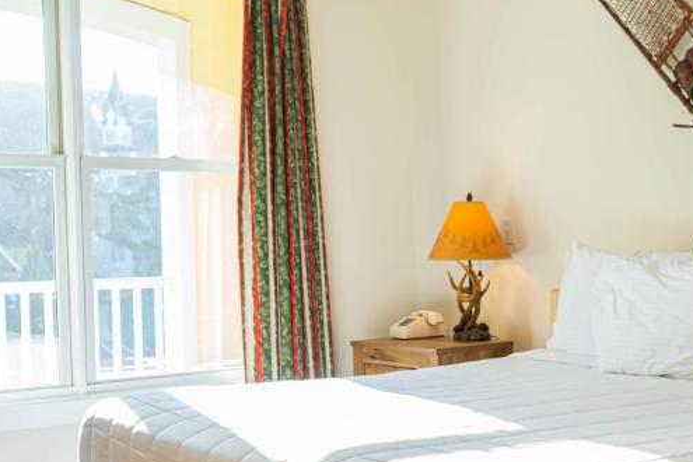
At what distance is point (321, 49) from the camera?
495 centimetres

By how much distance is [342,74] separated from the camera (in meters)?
5.00

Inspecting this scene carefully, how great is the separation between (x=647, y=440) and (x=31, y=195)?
299 cm

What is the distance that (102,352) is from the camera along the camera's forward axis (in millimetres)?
4593

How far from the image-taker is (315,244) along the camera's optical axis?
4.80 meters

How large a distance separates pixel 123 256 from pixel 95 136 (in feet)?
1.67

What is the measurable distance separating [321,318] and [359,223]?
0.51 meters

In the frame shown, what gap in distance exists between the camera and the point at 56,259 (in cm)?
442

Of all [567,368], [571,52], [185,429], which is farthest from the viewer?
[571,52]

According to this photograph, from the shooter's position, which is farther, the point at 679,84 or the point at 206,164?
the point at 206,164

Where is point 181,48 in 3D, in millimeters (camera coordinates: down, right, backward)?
(-787, -710, -4785)

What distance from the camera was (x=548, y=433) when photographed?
228 cm

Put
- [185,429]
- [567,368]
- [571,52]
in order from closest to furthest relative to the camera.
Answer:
1. [185,429]
2. [567,368]
3. [571,52]

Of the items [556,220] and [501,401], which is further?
[556,220]

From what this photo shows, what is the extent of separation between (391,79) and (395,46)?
6.1 inches

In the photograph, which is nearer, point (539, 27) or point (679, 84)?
point (679, 84)

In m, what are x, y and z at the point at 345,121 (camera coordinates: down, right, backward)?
(-0.50, 0.00, -5.00)

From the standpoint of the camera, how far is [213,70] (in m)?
4.83

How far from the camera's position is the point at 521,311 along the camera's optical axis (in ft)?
15.1

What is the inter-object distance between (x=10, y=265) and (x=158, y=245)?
0.62m

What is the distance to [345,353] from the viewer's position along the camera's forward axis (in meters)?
4.94

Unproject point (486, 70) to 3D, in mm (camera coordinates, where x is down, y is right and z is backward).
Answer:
(-711, 625, -4809)

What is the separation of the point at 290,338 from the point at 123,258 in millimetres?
778
